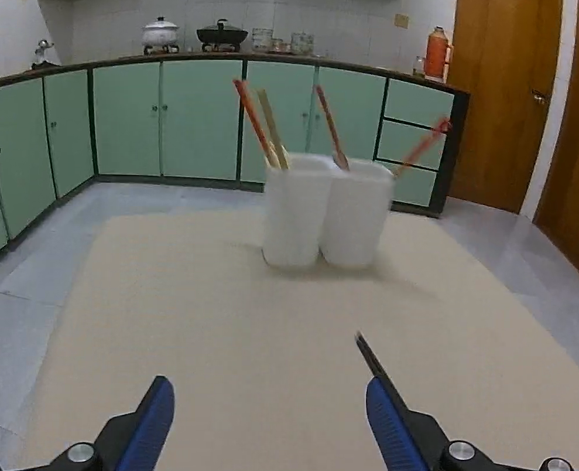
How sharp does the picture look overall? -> It is somewhat soft, with blurring around some of the objects.
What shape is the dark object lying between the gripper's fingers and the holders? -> Long, thin and straight
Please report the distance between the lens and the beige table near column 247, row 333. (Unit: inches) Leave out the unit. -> 12.5
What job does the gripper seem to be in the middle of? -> It seems to be sorting or placing stick-like items into the white holders.
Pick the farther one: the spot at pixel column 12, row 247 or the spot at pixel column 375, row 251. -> spot at pixel column 12, row 247
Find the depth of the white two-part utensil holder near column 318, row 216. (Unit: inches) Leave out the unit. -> 15.7
